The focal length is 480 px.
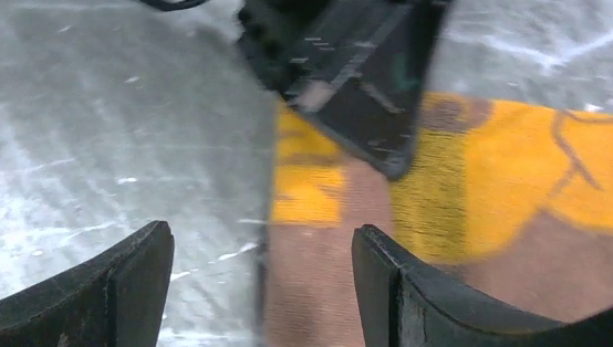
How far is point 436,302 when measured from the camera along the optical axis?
83mm

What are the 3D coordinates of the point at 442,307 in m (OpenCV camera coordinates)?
(0.022, 0.022, 0.079)

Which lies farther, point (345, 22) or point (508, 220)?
point (508, 220)

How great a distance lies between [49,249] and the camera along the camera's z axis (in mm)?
205

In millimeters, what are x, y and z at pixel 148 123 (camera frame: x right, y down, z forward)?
(-74, -23, 220)

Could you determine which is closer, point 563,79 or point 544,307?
point 544,307

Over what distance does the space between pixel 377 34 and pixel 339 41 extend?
19mm

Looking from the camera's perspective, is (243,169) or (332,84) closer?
(332,84)

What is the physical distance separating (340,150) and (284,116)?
2.9cm

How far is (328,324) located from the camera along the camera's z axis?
199 millimetres

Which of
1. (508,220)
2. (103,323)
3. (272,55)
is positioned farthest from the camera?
(508,220)

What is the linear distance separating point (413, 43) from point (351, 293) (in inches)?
4.10

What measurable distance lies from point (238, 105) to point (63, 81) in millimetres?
81

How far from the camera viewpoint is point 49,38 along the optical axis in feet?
0.699

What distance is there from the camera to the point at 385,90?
7.64 inches

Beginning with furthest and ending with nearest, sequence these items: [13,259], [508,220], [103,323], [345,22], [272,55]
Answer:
[508,220] → [13,259] → [272,55] → [345,22] → [103,323]

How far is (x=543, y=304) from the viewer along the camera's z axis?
0.773 ft

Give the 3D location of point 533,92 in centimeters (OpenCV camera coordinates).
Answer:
(12.4, -4.4, 26.8)

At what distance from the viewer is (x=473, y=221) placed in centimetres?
23.1

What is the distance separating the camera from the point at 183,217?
0.219 m

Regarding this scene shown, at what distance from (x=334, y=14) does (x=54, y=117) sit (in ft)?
0.464

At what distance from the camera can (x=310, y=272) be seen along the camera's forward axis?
0.669ft

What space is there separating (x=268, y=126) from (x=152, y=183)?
0.061 metres
